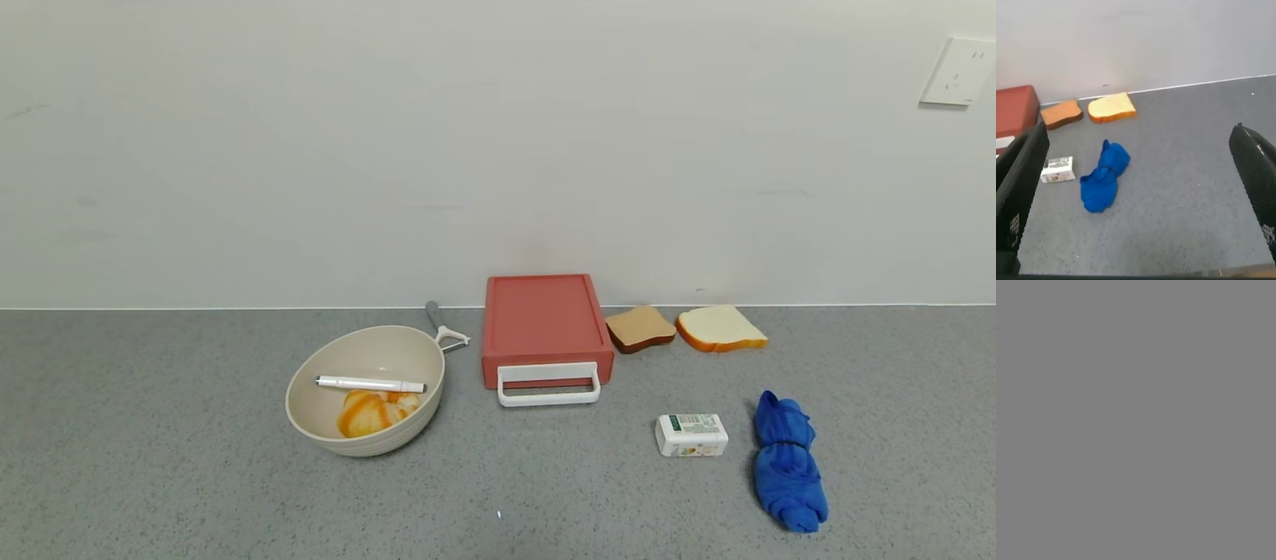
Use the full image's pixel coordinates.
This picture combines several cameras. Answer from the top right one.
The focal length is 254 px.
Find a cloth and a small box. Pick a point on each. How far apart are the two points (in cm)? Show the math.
Cloth: at (1103, 176), depth ≈ 52.6 cm
Small box: at (1057, 170), depth ≈ 57.0 cm
Offset in the image plane ≈ 10.8 cm
Depth offset = 57.0 - 52.6 = 4.4 cm
Total distance = √(offset in the image plane² + depth offset²) = √(10.8² + 4.4²) = 11.7 cm
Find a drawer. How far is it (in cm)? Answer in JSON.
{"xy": [997, 117], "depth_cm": 68.7}
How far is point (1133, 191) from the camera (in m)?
0.557
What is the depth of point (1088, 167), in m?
0.619
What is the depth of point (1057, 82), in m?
0.785
